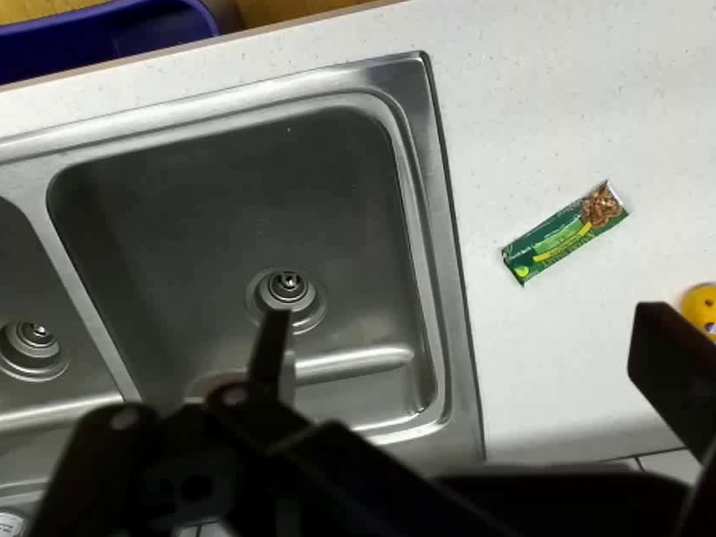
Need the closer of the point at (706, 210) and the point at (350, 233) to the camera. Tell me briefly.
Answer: Pretty sure it's the point at (706, 210).
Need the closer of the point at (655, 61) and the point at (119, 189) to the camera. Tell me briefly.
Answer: Pretty sure it's the point at (655, 61).
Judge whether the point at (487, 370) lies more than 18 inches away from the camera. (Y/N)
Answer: Y
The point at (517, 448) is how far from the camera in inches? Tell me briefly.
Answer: 32.7 inches, roughly.
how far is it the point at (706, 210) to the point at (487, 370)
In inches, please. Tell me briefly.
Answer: The distance is about 11.5 inches.
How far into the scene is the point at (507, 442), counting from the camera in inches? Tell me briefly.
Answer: It's roughly 32.4 inches from the lens.
